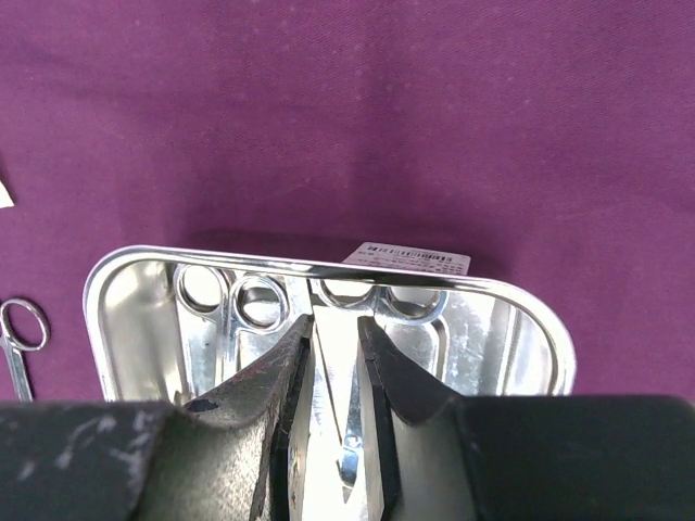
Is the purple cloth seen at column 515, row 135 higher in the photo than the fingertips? Yes.
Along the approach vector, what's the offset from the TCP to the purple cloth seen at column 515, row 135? 1.7 inches.
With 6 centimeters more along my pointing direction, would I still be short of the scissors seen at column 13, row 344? No.
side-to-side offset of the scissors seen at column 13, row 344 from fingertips 6.7 inches to the left.
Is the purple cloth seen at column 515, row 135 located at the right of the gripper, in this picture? Yes.
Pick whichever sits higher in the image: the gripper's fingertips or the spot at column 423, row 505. The gripper's fingertips.
